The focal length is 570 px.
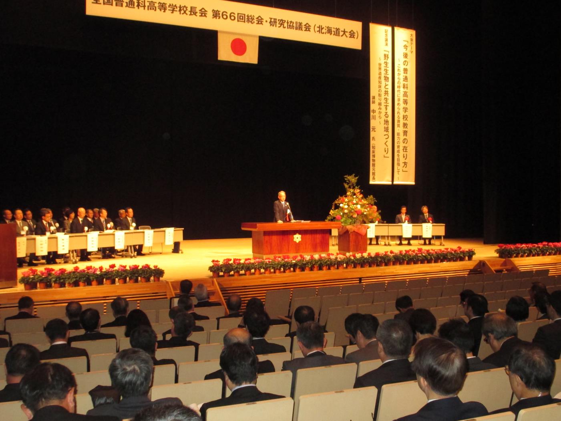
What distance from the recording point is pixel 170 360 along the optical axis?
12.3 feet

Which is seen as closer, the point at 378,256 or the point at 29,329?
the point at 29,329

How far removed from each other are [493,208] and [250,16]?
8.52 metres

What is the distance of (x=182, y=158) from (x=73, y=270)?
7.52 meters

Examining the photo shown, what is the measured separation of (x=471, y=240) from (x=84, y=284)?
481 inches

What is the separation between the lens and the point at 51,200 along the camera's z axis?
13461 millimetres

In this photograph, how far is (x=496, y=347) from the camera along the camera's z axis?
3.72 m

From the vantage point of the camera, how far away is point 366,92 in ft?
57.1

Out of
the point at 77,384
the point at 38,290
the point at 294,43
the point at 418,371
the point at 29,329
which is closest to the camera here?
the point at 418,371

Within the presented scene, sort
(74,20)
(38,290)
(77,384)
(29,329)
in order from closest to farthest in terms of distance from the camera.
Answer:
(77,384) → (29,329) → (38,290) → (74,20)

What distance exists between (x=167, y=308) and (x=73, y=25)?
7029 mm

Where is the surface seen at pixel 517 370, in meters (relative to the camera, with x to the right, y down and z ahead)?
(1.05, 0.70, 2.51)

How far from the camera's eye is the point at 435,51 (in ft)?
52.4

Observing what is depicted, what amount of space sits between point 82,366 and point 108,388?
112 cm

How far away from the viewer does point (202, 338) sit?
4824mm

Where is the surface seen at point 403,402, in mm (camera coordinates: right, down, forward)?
(587, 916, 2713)

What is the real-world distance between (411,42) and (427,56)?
166 inches

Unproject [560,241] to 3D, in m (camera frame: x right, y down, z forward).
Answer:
(7.04, 0.78, 14.27)

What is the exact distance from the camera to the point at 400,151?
12.0 m

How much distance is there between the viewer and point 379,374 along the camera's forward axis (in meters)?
3.10

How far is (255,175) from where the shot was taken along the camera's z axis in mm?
16609

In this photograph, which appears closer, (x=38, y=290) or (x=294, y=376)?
(x=294, y=376)

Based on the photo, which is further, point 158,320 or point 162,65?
point 162,65
